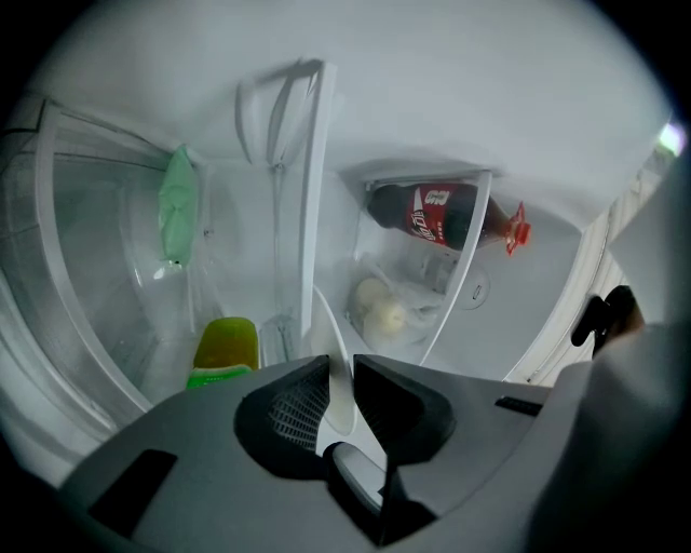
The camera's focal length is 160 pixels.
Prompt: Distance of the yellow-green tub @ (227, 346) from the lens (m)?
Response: 0.219 m.

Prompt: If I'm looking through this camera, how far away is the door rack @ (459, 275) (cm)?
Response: 18.1 cm.

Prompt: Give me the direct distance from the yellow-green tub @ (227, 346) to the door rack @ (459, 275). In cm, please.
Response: 35.6 cm.

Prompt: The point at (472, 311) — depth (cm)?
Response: 32.5 cm.

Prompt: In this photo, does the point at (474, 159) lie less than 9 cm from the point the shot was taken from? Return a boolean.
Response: False

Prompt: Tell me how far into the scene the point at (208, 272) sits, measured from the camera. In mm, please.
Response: 278 mm.

